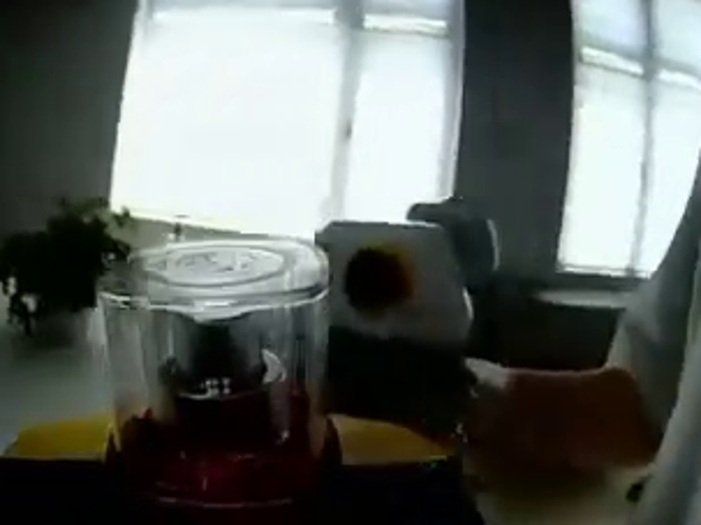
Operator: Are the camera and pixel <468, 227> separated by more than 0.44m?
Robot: No
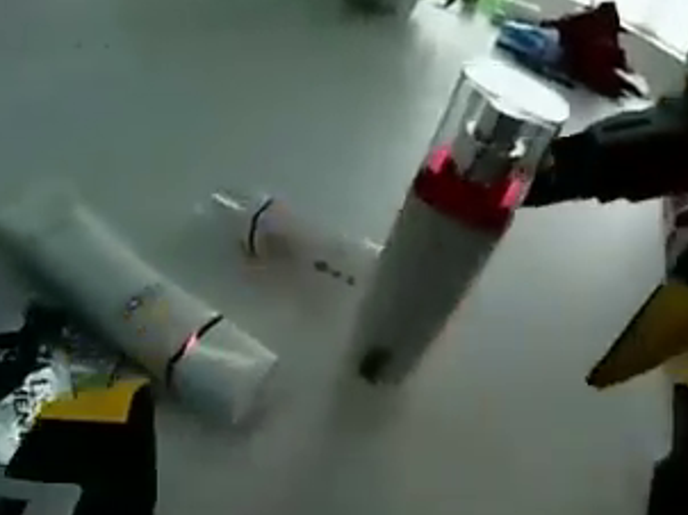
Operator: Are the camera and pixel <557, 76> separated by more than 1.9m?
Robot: No
